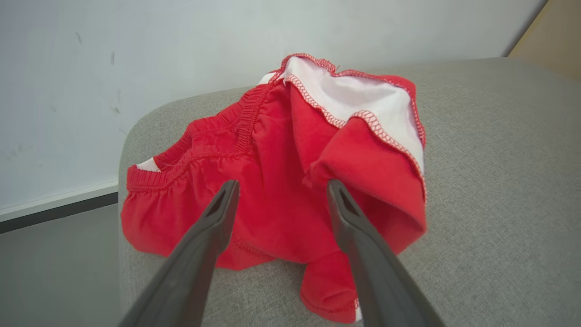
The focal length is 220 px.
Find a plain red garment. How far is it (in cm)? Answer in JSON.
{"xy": [282, 136], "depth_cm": 15.2}
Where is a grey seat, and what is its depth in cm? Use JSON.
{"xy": [499, 181], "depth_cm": 18.6}
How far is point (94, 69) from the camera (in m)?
0.329
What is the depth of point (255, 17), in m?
0.356
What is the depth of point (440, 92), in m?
0.276
